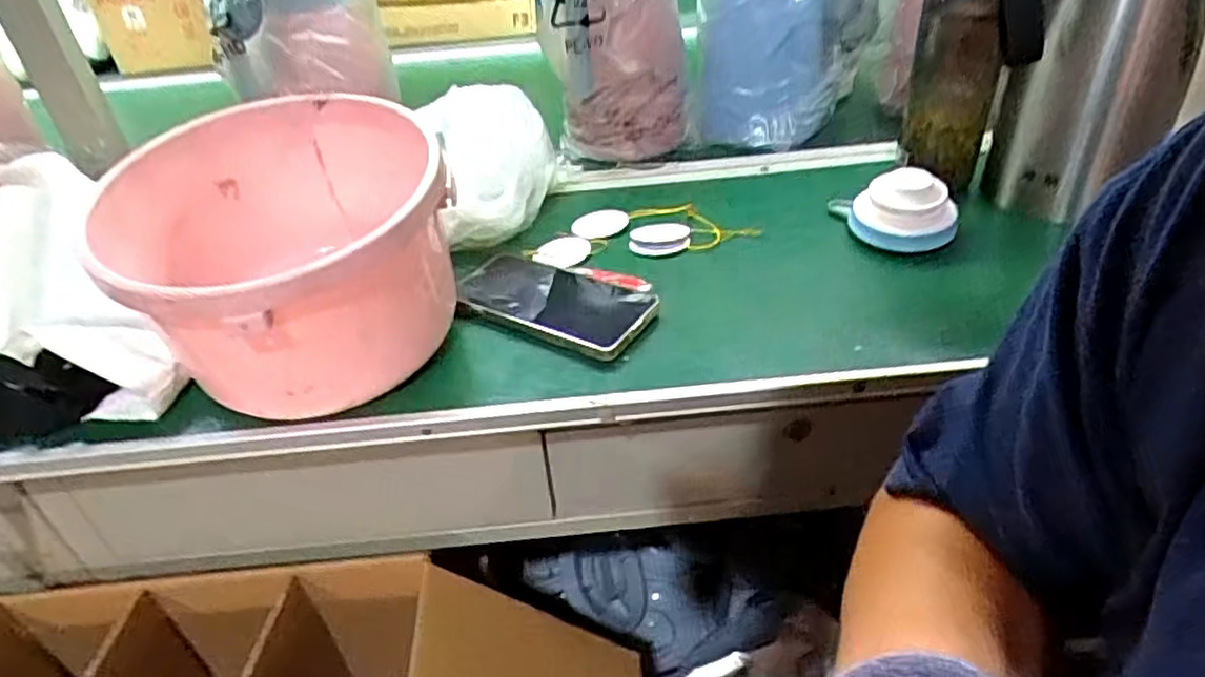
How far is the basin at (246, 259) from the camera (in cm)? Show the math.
Edge pixels: (82, 256), (451, 256)
Physical size ~ 25.9 cm
Size in pixels = 451 - 82 = 369 px
Focal length ~ 730 px
Depth = focal length * physical size / size in pixels = 730 * 25.9 / 369 = 51.2 cm
